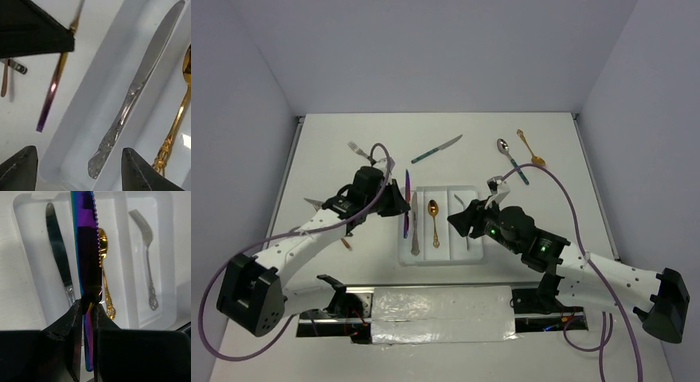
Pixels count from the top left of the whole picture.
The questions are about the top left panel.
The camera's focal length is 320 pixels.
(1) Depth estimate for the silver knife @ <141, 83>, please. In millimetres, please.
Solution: ~369 mm
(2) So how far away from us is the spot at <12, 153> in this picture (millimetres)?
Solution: ~458 mm
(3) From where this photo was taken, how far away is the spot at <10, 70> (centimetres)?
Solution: ~52.9 cm
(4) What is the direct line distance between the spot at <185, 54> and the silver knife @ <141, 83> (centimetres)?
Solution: ~6.0 cm
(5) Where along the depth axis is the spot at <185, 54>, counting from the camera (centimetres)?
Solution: ~33.5 cm
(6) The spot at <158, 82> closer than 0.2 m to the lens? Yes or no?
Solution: No
